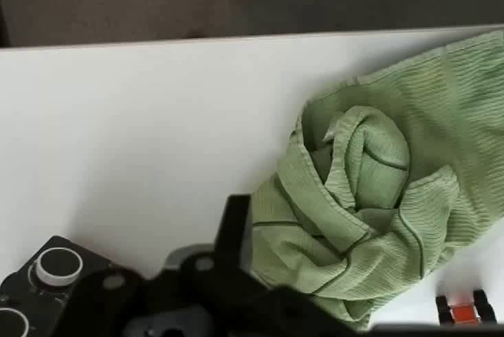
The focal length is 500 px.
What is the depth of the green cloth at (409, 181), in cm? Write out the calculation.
True size ≈ 20.2 cm
Edges: (334, 86), (461, 247)
Size in the image = √((461 − 334)² + (247 − 86)²) = 205 px
Distance = focal length × true size / size in the image = 500 × 20.2 / 205 = 49.3 cm
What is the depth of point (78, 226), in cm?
58.1
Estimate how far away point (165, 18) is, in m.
1.28
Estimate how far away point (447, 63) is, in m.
0.46
